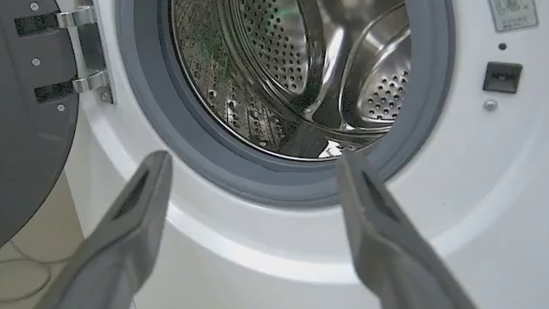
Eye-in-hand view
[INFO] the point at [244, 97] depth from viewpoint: 78.2 centimetres
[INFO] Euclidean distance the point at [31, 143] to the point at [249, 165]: 24.4 centimetres
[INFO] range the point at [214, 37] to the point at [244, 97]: 12.6 centimetres
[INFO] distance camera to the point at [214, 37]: 77.3 centimetres
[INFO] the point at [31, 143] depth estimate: 44.5 centimetres
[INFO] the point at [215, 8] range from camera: 77.3 centimetres
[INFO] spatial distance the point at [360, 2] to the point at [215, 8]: 26.6 centimetres
